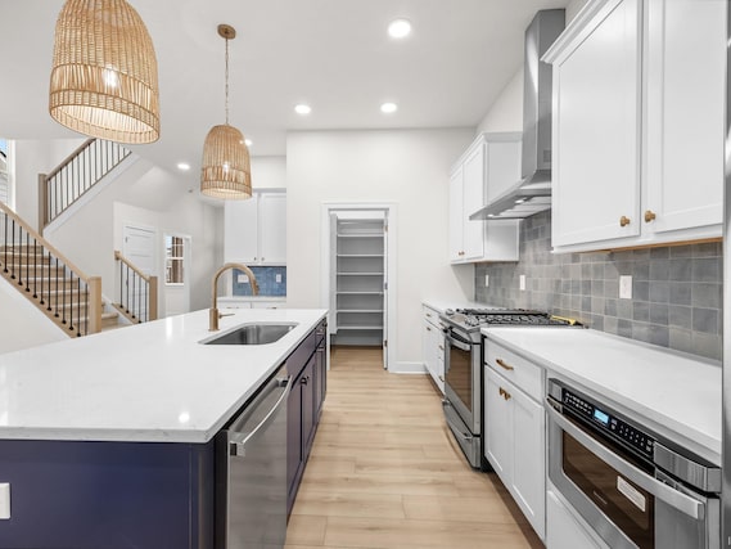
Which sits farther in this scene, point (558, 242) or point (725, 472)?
point (558, 242)

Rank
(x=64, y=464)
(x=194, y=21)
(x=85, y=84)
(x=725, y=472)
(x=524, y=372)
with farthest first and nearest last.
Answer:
(x=194, y=21)
(x=524, y=372)
(x=85, y=84)
(x=64, y=464)
(x=725, y=472)

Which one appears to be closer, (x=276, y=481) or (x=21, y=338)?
(x=276, y=481)

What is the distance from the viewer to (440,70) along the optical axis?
129 inches

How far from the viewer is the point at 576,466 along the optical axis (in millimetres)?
1291

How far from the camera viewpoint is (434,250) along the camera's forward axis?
14.9 ft

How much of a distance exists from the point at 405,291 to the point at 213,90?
9.96 ft

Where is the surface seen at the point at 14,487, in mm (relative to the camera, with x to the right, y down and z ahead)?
(-764, 464, 754)

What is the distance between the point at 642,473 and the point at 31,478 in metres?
1.44

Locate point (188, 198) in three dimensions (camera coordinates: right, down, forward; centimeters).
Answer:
(-403, -172, 803)

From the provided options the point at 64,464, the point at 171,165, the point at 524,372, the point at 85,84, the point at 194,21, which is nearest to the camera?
the point at 64,464

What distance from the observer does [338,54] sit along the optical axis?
3.00m

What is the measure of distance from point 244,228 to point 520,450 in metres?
5.06

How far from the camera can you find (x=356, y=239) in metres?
6.33

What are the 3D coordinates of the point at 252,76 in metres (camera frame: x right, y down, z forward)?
(-1.05, -1.83, 3.31)

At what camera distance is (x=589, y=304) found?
222 centimetres

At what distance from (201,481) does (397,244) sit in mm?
3937

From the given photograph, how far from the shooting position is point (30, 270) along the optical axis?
5.25 m

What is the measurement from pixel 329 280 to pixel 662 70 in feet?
12.2

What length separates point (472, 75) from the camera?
3.37m

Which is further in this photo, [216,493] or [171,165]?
[171,165]

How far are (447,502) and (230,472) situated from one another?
1.59m

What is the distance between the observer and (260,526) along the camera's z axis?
1.12 metres
